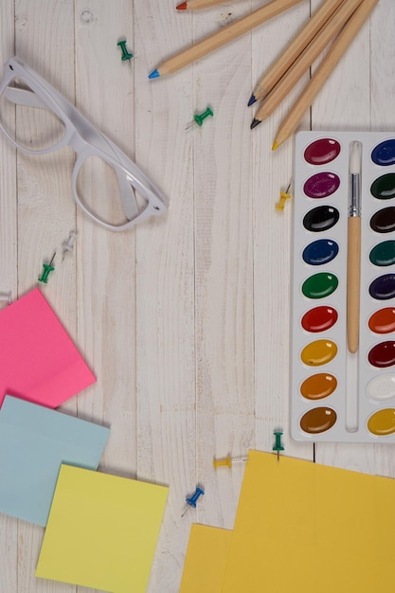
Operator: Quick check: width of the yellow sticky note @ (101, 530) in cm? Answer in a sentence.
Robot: Measured across, the yellow sticky note @ (101, 530) comes to 8.2 cm.
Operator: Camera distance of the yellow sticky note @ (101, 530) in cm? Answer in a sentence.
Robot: The image puts the yellow sticky note @ (101, 530) at a depth of 71.0 cm.
